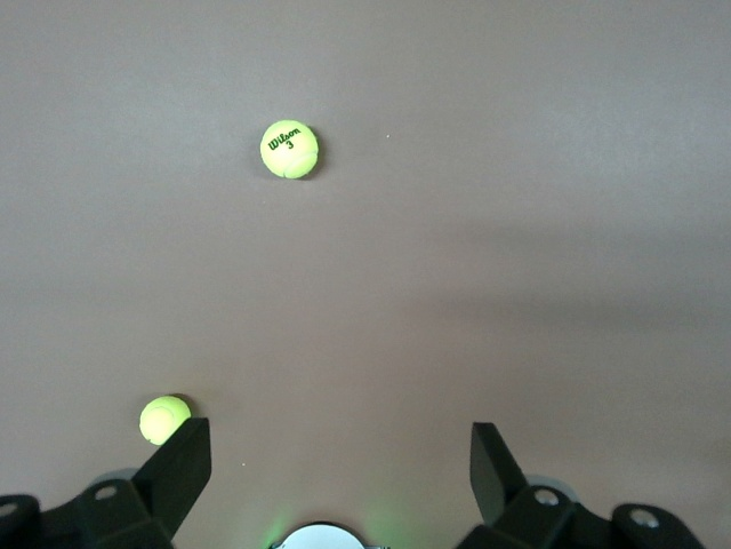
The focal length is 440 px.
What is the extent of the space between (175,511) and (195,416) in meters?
0.598

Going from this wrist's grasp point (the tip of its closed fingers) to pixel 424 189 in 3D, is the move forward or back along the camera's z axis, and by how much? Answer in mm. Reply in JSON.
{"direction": "forward", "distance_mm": 418}

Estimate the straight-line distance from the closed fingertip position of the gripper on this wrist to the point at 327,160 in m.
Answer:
0.468

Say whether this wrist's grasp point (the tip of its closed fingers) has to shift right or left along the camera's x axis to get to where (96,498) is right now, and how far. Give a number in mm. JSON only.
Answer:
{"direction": "left", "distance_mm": 53}

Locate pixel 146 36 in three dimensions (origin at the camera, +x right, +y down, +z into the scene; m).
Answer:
(-0.278, -0.303, 0.547)

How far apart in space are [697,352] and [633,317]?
111 millimetres

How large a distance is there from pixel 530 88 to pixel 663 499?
0.647 m

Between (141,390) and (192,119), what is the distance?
40.2 centimetres

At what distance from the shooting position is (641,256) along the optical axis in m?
0.596

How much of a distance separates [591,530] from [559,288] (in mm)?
553

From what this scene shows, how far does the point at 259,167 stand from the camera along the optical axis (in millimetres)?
581

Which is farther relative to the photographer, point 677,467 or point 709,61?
point 677,467

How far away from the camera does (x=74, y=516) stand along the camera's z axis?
0.100 metres

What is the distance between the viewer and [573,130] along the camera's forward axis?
561mm

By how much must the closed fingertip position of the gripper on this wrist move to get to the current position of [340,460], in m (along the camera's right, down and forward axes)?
(-0.033, 0.217, 0.517)

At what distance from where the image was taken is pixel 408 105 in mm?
559

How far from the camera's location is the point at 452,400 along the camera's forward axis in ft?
2.140

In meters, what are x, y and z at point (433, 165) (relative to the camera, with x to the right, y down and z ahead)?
(0.084, -0.148, 0.575)

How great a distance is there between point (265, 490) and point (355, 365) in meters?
0.260

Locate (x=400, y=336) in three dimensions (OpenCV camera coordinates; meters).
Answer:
(0.044, 0.082, 0.631)

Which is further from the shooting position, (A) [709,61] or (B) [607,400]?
(B) [607,400]

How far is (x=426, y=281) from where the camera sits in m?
0.611

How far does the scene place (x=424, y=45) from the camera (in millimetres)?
542

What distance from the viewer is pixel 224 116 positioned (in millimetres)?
567

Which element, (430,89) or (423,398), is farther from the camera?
(423,398)

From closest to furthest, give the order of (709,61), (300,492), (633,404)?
(709,61), (633,404), (300,492)

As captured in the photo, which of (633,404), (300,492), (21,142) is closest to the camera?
(21,142)
